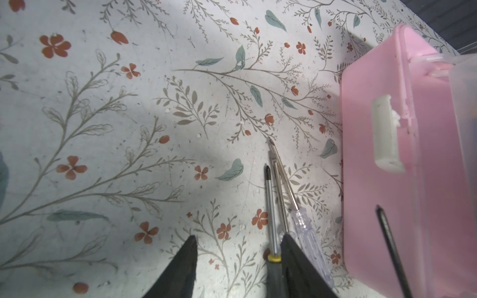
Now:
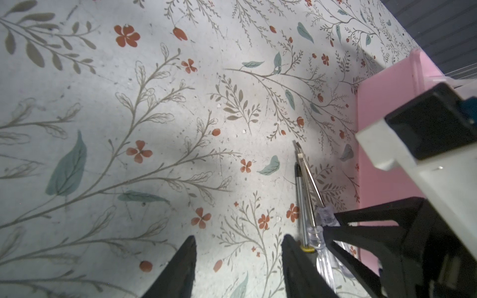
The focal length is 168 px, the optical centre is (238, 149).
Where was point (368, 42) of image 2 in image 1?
[356, 24]
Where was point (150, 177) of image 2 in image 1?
[85, 194]
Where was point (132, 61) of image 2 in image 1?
[62, 72]
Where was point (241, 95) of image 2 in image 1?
[194, 97]
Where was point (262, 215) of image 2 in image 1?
[222, 224]
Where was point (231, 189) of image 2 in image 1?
[183, 199]
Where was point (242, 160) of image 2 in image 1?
[197, 167]
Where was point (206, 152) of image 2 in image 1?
[152, 161]
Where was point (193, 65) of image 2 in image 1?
[135, 69]
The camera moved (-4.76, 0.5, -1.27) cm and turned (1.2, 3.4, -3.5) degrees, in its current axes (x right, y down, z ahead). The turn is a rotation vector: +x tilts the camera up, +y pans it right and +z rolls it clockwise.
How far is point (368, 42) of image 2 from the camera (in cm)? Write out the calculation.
Match in image 1: (356, 24)
Lens distortion: small, but non-square pixels can throw off triangulation
Depth ≈ 30.9 cm
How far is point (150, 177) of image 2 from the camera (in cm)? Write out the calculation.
Match in image 1: (85, 194)
Lens distortion: small
With the camera's turn undone = (85, 194) rotated by (-1.2, -3.4, 3.5) degrees = (62, 190)
Disparity in x = 62 − 150 = -88 px
Pixels from centre = 62 − 238 = -176 px
Depth = (focal length × move right − pixels from centre × move ahead) / disparity = (168 × (-4.76) − (-176) × (-1.27)) / (-88) = (-799.68 − 223.52) / (-88) = -1023.2 / (-88) = 11.6 cm
